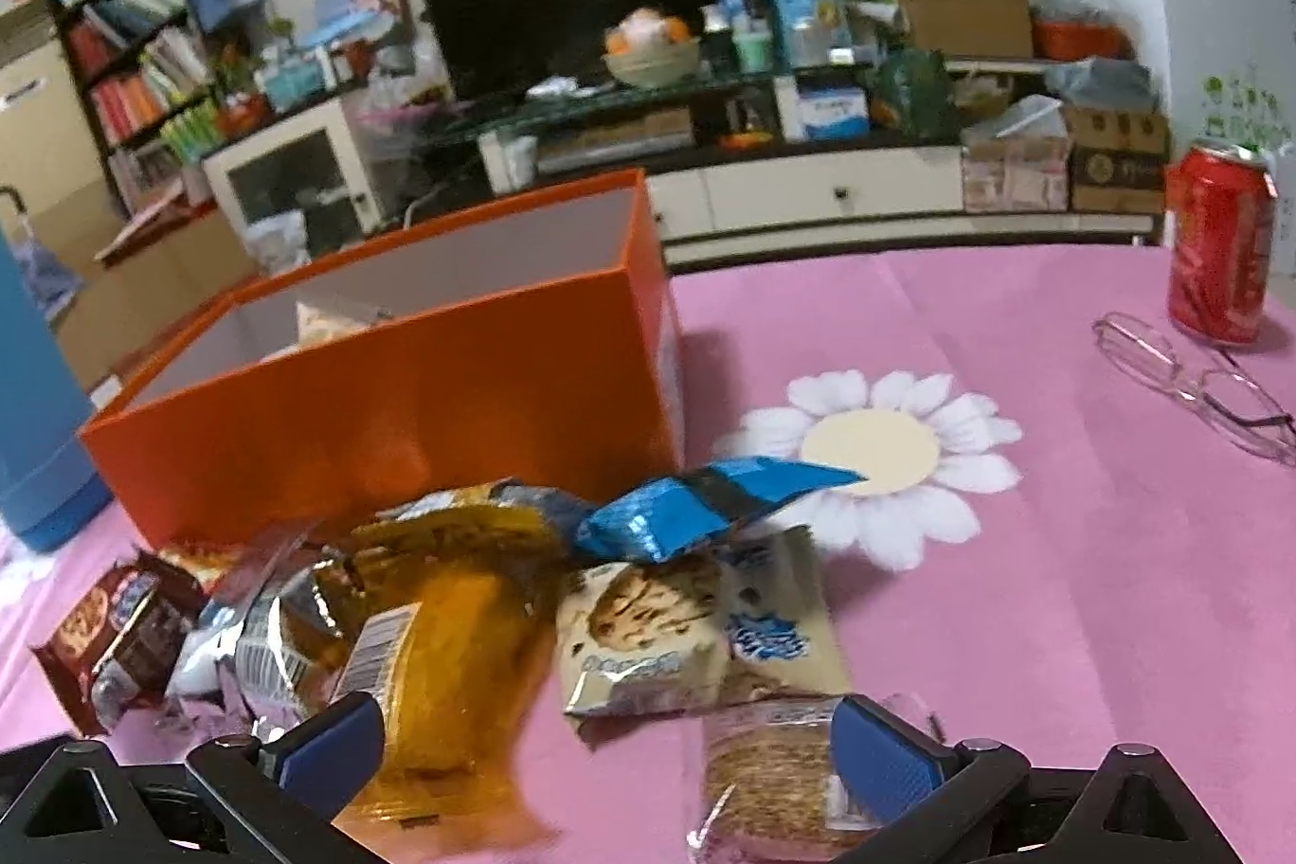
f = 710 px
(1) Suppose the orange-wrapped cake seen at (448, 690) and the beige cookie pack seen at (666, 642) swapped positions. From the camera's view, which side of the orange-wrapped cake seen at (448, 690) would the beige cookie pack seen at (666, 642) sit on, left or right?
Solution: left
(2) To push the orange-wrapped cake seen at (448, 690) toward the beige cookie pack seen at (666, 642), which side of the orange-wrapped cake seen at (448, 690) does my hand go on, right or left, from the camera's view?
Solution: left
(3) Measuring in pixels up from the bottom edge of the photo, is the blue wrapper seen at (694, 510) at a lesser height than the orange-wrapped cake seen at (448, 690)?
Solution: no
